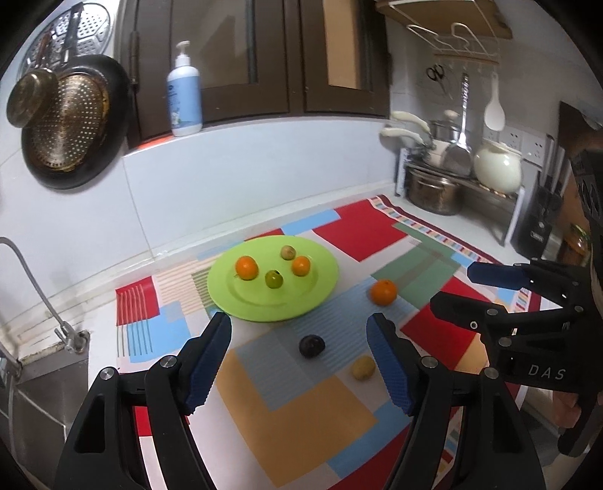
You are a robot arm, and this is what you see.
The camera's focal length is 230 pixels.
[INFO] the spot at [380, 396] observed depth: 21.3 centimeters
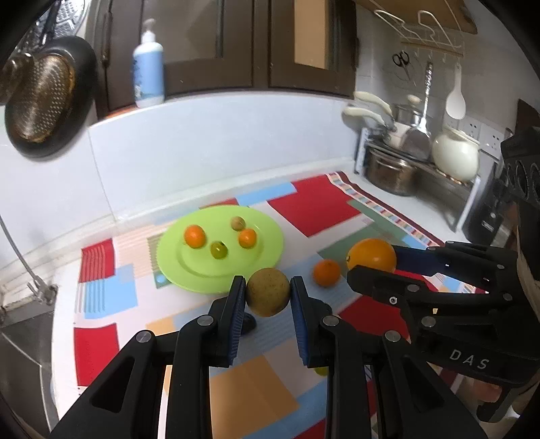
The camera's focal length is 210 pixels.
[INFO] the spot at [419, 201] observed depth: 52.6 centimeters
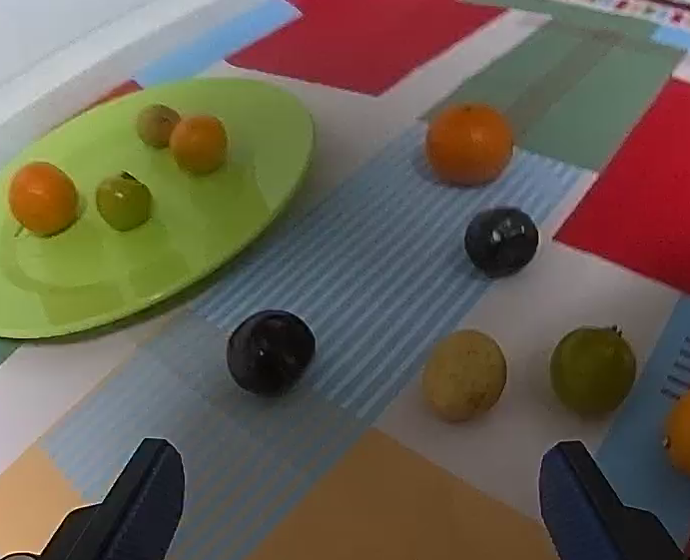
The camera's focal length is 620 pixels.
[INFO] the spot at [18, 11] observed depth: 35.0 centimeters
